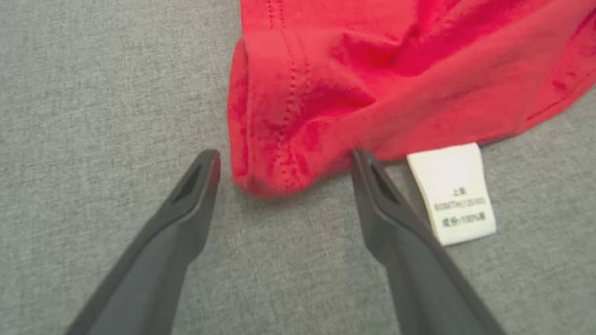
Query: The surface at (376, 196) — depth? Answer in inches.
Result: 3.5in, roughly.
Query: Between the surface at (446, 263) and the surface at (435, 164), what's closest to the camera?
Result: Closer: the surface at (446, 263)
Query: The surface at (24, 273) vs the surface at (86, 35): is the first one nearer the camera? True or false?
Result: true
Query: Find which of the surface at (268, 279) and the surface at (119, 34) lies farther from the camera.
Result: The more distant is the surface at (119, 34).
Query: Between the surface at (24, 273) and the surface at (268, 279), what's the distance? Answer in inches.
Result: Best guess: 3.1in.
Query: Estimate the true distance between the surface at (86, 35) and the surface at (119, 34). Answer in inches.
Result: They're about 0.6in apart.
